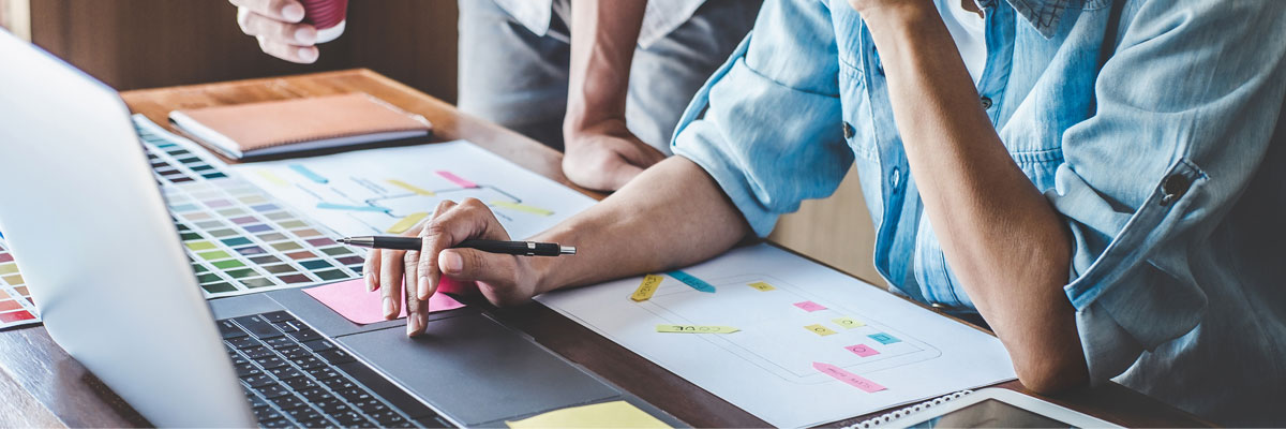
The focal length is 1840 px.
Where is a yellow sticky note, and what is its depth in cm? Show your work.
Location: (694, 328)
Opposite edges: (656, 327), (739, 330)
Apparent span = √((739 - 656)² + (330 - 327)²) = 83 px
Real span ≈ 4.8 cm
Depth = focal length · real span / apparent span = 1840 · 4.8 / 83 = 106.4 cm
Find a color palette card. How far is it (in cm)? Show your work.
Location: (239, 225)
Opposite edges: (134, 117), (353, 277)
Apparent span = √((353 - 134)² + (277 - 117)²) = 271 px
Real span ≈ 17.3 cm
Depth = focal length · real span / apparent span = 1840 · 17.3 / 271 = 117.5 cm
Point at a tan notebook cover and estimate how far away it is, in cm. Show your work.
Location: (298, 123)
Opposite edges: (175, 123), (427, 121)
Apparent span = √((427 - 175)² + (123 - 121)²) = 252 px
Real span ≈ 19.3 cm
Depth = focal length · real span / apparent span = 1840 · 19.3 / 252 = 140.9 cm
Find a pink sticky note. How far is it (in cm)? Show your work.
Location: (368, 301)
Opposite edges: (303, 292), (463, 306)
Apparent span = √((463 - 303)² + (306 - 292)²) = 161 px
Real span ≈ 9.3 cm
Depth = focal length · real span / apparent span = 1840 · 9.3 / 161 = 106.3 cm
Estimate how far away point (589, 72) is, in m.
1.487
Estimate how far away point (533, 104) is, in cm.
175.9
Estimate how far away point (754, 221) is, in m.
1.239
